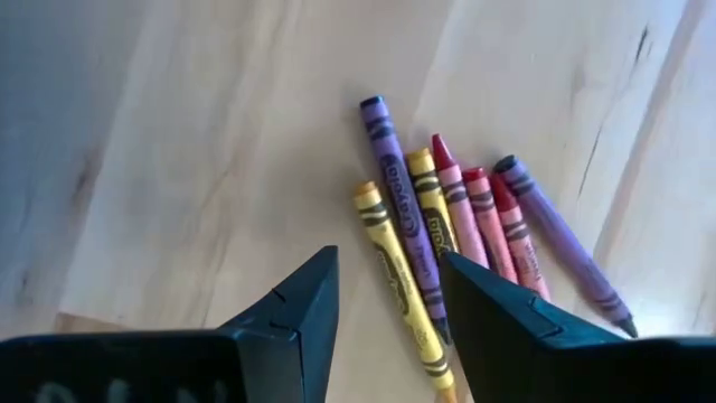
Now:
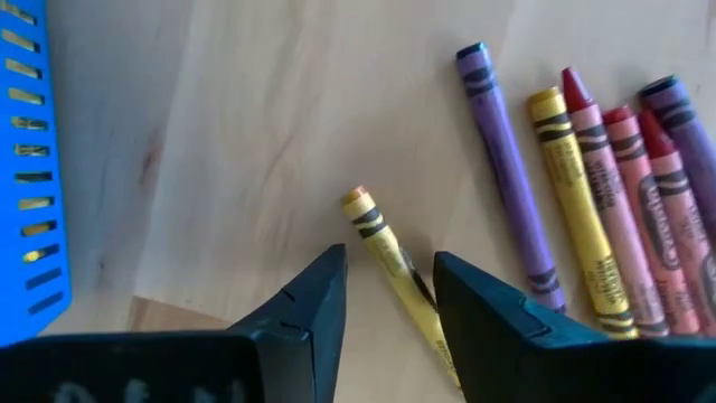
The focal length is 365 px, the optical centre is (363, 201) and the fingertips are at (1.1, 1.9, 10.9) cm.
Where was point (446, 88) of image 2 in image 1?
[352, 131]
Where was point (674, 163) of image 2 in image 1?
[516, 216]
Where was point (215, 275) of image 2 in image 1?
[149, 292]
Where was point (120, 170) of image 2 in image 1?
[51, 188]
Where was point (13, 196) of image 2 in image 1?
out of view
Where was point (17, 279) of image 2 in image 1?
out of view
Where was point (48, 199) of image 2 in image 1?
out of view
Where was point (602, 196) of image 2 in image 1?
[462, 238]
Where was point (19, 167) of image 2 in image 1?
out of view
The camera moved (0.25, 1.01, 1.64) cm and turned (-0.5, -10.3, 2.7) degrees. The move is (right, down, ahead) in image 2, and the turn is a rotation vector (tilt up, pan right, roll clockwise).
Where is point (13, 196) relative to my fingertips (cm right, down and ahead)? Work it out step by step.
Match in image 1: out of view, so can't triangulate
Estimated depth ~ 8.9 cm
Right of the camera = (x - centre x) * depth / focal length = (13 - 363) * 8.9 / 365 = -8.5 cm
Down from the camera = (y - centre y) * depth / focal length = (196 - 201) * 8.9 / 365 = -0.1 cm
From the fingertips = (right, down, depth) - fingertips = (-8.5, -0.1, 8.9) - (1.1, 1.9, 10.9) = (-9.6, -2.0, -2.0) cm
If I closed now, would that point be between the fingertips? no
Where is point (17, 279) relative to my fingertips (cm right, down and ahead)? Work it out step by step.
Match in image 1: out of view, so can't triangulate
Estimated depth ~ 9.0 cm
Right of the camera ~ -8.7 cm
Down from the camera ~ 1.9 cm
From the fingertips = (right, down, depth) - fingertips = (-8.7, 1.9, 9.0) - (1.1, 1.9, 10.9) = (-9.8, 0.0, -1.9) cm
If I closed now, would that point be between the fingertips? no
